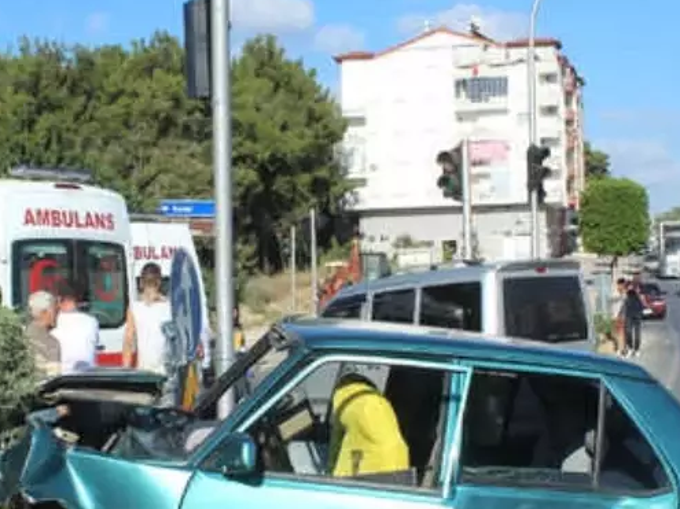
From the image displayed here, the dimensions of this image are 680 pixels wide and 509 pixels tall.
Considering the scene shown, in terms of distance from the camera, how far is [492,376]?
230 inches

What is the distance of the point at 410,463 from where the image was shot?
5.83 m

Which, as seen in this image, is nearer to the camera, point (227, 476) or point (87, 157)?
point (227, 476)

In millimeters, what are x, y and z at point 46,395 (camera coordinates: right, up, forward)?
(-1451, -697, 7006)

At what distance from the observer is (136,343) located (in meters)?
12.4

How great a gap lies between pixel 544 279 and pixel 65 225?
5.12 meters

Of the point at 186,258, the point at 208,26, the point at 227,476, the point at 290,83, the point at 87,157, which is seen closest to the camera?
the point at 227,476

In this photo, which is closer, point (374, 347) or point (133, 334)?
point (374, 347)

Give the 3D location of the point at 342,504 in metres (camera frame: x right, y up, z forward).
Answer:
(0.01, -0.97, 5.53)

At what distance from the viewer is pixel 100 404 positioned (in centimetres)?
711

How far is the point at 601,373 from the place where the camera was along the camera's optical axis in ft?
19.6

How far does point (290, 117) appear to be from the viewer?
203ft

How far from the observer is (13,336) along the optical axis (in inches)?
263

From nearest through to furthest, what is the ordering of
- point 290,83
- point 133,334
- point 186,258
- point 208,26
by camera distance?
point 208,26
point 133,334
point 186,258
point 290,83

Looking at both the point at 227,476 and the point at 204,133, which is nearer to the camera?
the point at 227,476

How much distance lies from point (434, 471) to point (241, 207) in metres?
54.7

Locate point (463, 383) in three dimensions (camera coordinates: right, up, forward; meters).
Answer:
(0.49, -0.52, 5.76)

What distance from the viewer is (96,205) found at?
13.4 metres

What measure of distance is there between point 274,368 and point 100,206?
7757mm

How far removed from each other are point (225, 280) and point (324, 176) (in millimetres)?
55159

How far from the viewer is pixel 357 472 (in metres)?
5.74

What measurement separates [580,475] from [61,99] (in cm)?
4886

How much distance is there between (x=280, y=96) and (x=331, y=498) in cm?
5743
